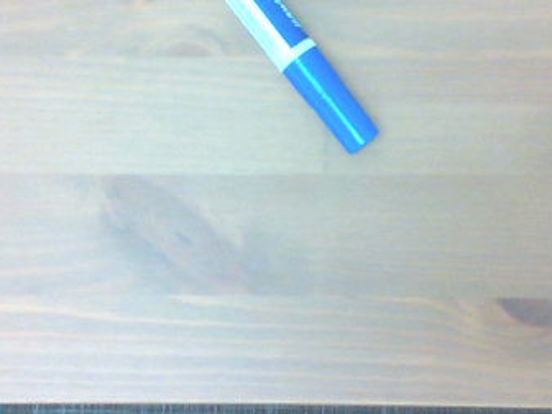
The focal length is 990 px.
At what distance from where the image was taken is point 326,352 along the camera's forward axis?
0.375m

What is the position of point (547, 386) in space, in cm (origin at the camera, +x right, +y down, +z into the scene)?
(10.0, 6.6, 37.1)

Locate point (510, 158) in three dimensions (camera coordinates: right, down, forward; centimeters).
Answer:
(8.8, -1.8, 37.1)

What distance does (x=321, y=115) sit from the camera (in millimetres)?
365

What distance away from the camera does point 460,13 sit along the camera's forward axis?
37.1cm

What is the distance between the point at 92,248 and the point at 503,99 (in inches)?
6.47

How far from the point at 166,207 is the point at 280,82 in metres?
0.064

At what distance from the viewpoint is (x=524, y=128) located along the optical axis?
371mm

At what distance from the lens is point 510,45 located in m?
0.371

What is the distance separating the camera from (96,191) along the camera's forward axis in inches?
14.86

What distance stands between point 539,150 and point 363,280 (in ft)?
0.268

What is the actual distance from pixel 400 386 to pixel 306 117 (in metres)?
0.106

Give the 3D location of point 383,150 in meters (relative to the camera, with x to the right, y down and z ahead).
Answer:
(0.041, -0.021, 0.373)

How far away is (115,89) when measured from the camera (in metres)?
0.376

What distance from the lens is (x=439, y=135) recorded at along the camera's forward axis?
372 mm

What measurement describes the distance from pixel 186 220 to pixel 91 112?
55 millimetres

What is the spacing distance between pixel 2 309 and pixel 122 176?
6.7 centimetres

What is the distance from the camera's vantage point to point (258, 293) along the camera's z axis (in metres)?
0.376
